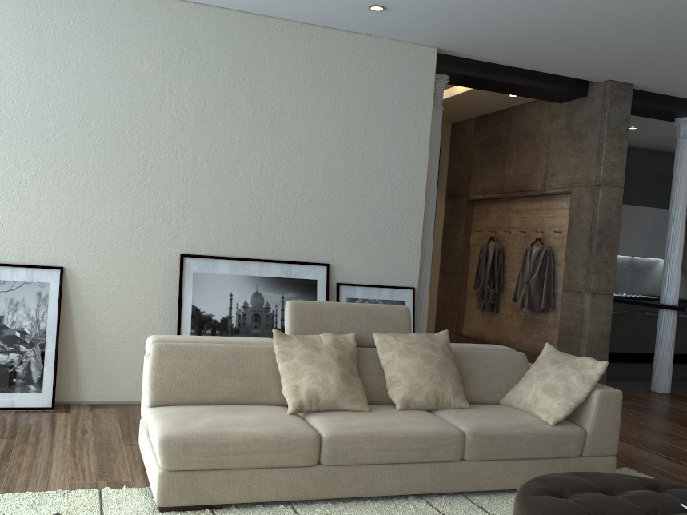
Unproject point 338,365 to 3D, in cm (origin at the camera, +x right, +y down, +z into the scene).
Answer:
(-3, 59, 387)

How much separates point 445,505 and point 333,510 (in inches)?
23.7

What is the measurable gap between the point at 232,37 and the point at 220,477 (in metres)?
3.44

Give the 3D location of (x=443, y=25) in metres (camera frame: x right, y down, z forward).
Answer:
(0.75, -1.74, 5.41)

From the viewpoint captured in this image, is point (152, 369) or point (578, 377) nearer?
point (152, 369)

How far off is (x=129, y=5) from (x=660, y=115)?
17.7 ft

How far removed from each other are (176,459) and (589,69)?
4997 millimetres

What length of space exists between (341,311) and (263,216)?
5.22 ft

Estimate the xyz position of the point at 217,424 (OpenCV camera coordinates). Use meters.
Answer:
(-0.60, 0.79, 3.35)

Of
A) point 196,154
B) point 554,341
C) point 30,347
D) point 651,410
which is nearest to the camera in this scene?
point 30,347

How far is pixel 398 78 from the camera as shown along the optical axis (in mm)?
5865

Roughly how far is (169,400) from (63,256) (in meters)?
1.90

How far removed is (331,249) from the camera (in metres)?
5.72

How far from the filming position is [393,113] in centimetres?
586

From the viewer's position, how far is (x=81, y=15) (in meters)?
4.99

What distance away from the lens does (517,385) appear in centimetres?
433

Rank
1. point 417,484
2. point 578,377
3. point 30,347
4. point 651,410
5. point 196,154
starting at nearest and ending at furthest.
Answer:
point 417,484 < point 578,377 < point 30,347 < point 196,154 < point 651,410

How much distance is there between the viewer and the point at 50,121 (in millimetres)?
4942

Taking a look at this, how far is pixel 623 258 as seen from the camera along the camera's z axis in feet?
34.7

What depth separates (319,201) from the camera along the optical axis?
5663mm

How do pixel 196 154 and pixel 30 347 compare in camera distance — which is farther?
pixel 196 154

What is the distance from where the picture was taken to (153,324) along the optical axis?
17.2 feet

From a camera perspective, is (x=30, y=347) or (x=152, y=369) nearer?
(x=152, y=369)
